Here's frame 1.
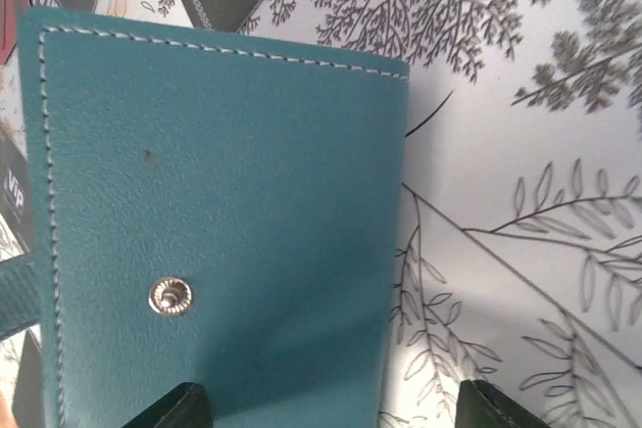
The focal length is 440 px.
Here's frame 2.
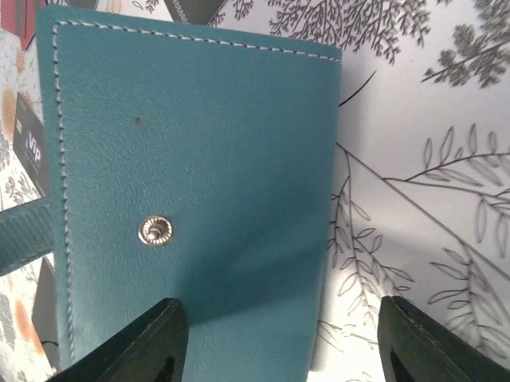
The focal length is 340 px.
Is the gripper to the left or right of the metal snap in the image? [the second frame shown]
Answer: right
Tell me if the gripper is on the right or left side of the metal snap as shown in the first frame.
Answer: right
